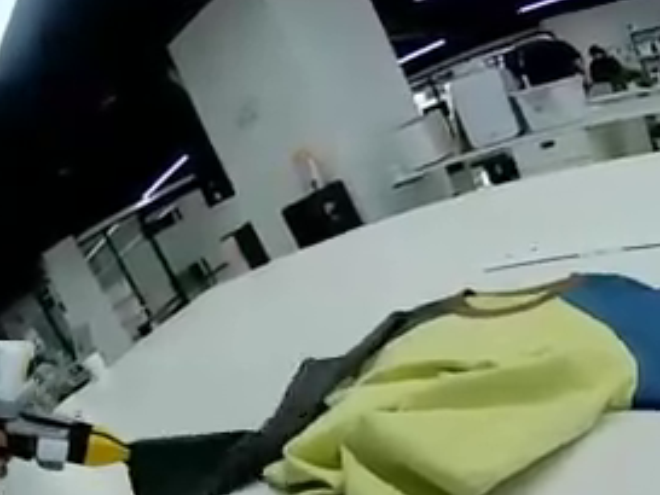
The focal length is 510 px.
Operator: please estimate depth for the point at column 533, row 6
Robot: 553.2 centimeters.
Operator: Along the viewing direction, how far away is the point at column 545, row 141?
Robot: 224.5 centimeters.
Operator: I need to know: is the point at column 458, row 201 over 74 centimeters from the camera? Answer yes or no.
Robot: Yes.
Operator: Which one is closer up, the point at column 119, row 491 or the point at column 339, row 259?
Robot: The point at column 119, row 491.
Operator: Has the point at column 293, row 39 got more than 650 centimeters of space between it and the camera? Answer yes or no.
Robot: No.
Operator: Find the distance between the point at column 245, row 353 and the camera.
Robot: 76.0 centimeters.
